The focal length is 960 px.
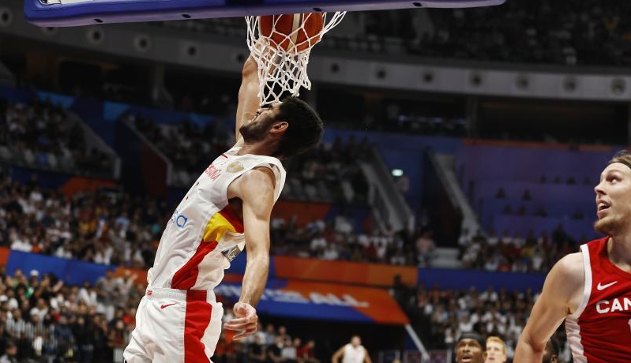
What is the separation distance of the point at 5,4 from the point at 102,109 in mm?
4058

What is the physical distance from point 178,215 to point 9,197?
18.3 meters

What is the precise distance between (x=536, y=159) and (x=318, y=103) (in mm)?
7788

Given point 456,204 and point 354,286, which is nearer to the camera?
point 354,286

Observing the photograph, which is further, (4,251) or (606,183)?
(4,251)

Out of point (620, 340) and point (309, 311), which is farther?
point (309, 311)

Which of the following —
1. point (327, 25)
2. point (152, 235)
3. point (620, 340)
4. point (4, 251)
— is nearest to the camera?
point (620, 340)

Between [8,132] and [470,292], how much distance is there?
42.4ft

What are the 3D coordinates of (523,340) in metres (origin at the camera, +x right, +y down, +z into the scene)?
(0.89, 0.68, 4.14)

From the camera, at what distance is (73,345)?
17010 millimetres

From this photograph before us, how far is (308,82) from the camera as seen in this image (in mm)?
5800

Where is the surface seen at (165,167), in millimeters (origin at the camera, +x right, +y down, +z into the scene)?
(-4437, -409, 28523)

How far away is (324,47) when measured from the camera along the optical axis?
106 ft

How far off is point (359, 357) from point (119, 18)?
1403cm

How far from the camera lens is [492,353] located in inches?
317

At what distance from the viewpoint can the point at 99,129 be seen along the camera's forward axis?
28784 mm

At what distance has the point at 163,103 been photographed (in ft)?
101

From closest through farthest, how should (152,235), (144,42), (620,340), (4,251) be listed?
(620,340) → (4,251) → (152,235) → (144,42)

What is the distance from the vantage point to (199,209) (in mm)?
4506

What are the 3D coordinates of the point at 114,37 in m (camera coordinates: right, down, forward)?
(-6.16, -4.43, 29.58)

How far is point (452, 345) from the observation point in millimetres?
22660

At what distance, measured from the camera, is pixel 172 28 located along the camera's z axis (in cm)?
3078

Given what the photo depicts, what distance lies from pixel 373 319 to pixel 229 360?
664 centimetres
